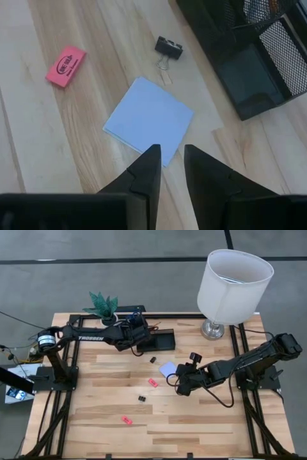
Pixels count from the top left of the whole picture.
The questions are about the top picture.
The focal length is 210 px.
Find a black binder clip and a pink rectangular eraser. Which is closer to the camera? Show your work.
Black binder clip: at (168, 46), depth ≈ 25.2 cm
Pink rectangular eraser: at (66, 65), depth ≈ 21.3 cm
Comparison: 21.3 < 25.2
Closer: pink rectangular eraser
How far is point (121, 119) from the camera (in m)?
0.214
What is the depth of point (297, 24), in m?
0.355
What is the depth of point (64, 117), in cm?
20.4
